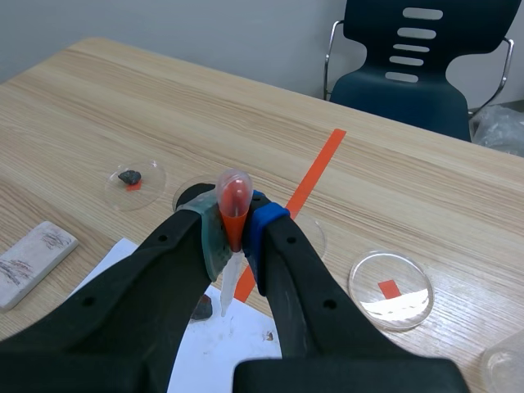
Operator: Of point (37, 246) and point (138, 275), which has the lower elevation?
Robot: Point (37, 246).
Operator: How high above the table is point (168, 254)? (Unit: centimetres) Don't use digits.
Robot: Twenty-eight centimetres.
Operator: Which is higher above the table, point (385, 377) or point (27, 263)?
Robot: Point (385, 377).
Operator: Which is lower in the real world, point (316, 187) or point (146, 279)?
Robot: Point (316, 187).
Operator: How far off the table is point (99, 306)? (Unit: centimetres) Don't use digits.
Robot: Thirty centimetres.
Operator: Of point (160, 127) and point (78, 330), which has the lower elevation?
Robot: Point (160, 127).
